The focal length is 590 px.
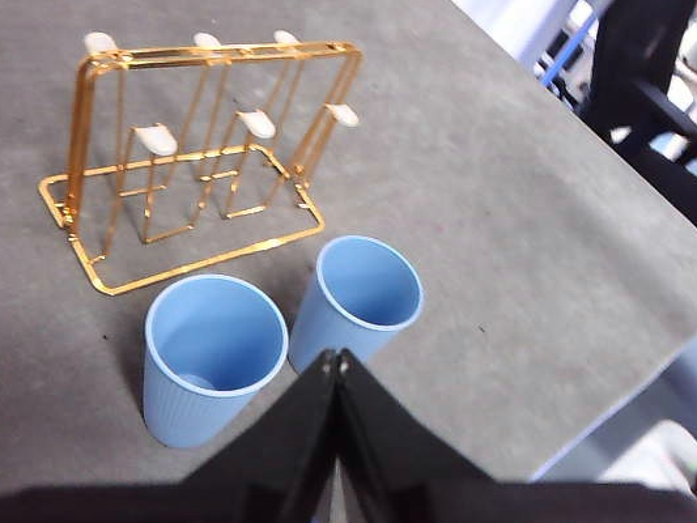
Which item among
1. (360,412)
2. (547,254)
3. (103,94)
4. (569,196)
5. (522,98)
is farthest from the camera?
(522,98)

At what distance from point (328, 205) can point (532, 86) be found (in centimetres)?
56.3

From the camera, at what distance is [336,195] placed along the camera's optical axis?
2.086ft

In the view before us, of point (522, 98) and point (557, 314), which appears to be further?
point (522, 98)

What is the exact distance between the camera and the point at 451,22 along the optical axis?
3.439 ft

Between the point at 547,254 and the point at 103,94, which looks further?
the point at 547,254

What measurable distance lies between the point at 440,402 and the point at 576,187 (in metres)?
0.467

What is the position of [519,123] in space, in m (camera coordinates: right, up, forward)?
(0.259, 0.210, 0.904)

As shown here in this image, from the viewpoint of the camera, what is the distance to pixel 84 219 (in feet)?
1.603

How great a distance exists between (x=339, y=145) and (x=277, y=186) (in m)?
0.136

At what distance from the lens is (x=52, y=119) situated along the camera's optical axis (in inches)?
21.33

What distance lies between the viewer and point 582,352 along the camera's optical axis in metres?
0.628

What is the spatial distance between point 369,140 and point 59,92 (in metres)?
0.343

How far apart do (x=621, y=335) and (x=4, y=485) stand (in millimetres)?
601

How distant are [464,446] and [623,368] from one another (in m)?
0.241

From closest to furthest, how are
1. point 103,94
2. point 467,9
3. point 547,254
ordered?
point 103,94 → point 547,254 → point 467,9

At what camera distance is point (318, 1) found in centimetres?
89.6

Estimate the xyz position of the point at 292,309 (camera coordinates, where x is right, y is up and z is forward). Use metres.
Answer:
(-0.049, -0.042, 0.517)

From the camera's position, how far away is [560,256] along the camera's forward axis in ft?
2.375

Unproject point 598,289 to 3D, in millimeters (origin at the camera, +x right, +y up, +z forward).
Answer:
(293, -33, 709)

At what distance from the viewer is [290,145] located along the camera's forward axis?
0.659m

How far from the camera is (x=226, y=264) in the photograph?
0.518 meters

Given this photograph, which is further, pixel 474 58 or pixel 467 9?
pixel 467 9
